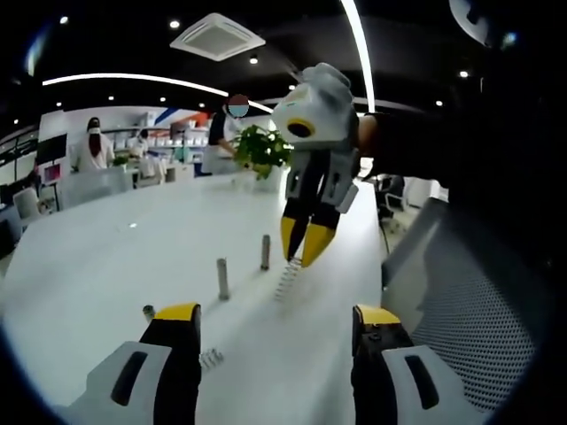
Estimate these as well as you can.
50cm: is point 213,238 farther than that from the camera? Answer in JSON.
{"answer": false}

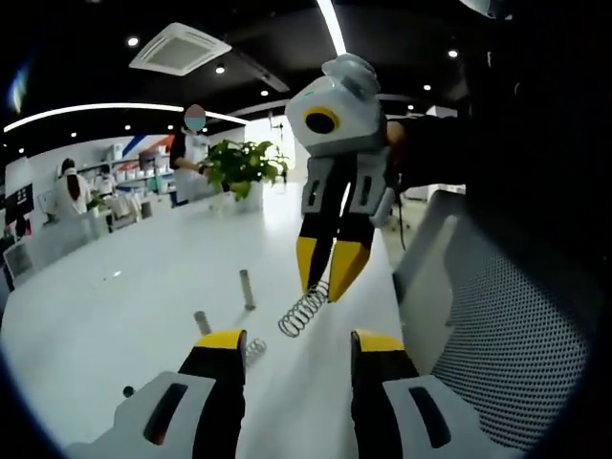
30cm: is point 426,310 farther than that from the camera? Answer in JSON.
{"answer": false}

